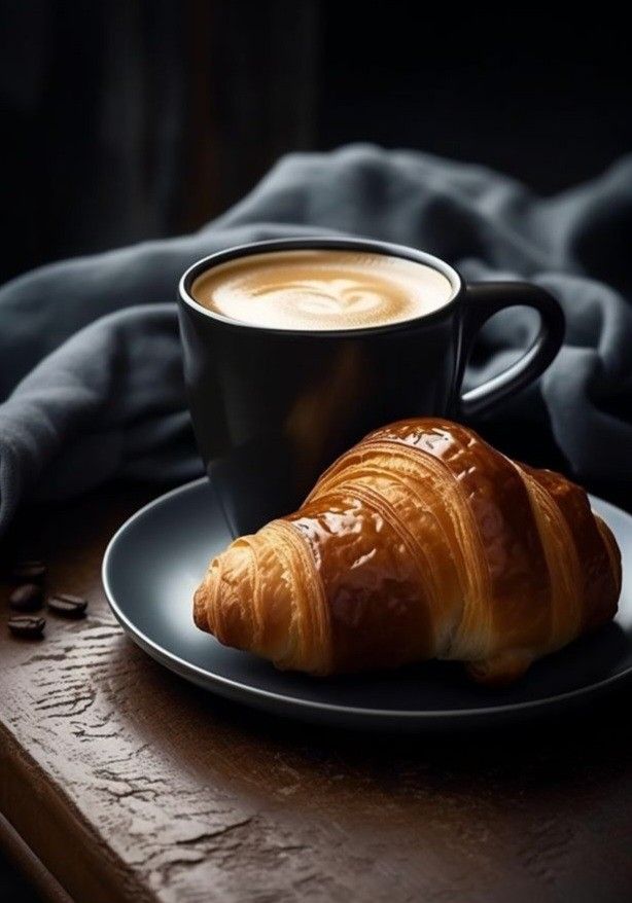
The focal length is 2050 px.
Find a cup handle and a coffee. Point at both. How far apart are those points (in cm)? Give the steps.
Cup handle: at (531, 357), depth ~ 70.1 cm
Coffee: at (322, 289), depth ~ 68.3 cm
Offset in the image plane ~ 7.5 cm
Depth offset = 70.1 - 68.3 = 1.8 cm
Total distance = sqrt(offset in the image plane**2 + depth offset**2) = sqrt(7.5**2 + 1.8**2) = 7.7 cm
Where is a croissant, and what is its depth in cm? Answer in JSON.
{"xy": [419, 564], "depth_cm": 59.0}
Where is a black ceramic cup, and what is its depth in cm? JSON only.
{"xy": [334, 380], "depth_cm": 63.3}
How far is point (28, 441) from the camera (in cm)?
71.4
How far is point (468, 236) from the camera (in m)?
0.89
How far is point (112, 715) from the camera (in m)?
0.61
